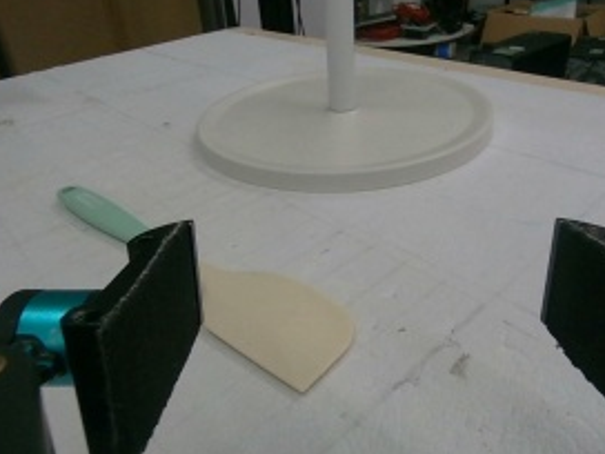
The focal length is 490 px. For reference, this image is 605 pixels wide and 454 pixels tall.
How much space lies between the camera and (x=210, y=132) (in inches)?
13.15

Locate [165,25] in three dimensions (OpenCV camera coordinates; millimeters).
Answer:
(-559, -827, 2009)

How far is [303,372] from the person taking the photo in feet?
0.533

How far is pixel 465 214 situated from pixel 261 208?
0.348 ft

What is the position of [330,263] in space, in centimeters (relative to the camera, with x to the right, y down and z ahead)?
(1.3, 1.6, 21.3)

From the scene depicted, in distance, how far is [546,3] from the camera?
2470 millimetres

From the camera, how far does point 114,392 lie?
67 mm

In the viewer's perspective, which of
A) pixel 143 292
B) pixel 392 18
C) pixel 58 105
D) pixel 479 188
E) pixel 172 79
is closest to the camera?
pixel 143 292

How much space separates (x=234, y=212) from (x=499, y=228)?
134mm

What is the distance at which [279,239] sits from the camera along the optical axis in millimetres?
235

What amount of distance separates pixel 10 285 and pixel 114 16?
192.4cm

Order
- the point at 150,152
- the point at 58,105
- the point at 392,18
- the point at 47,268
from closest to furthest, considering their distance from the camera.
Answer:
the point at 47,268 < the point at 150,152 < the point at 58,105 < the point at 392,18

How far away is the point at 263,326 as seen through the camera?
7.22 inches

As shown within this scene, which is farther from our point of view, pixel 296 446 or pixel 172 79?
pixel 172 79

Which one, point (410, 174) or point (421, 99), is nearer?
point (410, 174)

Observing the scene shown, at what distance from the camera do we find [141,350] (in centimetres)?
7.6

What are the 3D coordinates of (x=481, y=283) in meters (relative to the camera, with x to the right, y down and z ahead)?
(0.072, 0.023, 0.192)

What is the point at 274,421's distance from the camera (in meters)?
0.147

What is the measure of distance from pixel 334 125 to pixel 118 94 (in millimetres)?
265

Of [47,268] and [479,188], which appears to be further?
[479,188]

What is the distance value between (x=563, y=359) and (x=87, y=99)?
1.541 ft

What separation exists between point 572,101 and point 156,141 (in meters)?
0.311

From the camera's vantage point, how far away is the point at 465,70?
450mm
